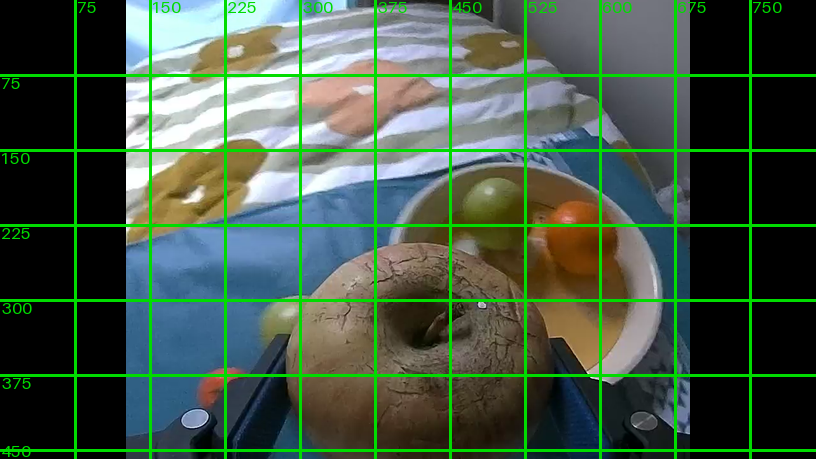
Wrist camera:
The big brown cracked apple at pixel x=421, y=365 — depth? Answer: 8.0 cm
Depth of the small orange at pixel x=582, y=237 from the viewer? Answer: 25.2 cm
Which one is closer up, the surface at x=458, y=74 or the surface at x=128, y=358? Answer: the surface at x=128, y=358
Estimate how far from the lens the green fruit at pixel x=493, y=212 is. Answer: 26.8 cm
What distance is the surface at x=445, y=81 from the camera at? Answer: 81.9 cm
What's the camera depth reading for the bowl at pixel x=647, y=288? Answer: 24.8 cm
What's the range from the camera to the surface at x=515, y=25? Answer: 120.1 cm
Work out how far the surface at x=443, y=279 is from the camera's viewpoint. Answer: 9.5 cm
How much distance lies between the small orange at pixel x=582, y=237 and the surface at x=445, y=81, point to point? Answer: 65.7 cm
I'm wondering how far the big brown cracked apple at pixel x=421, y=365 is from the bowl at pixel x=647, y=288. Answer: 24.2 cm
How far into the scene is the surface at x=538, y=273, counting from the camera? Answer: 28.3 cm
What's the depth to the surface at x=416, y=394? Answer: 7.6 cm
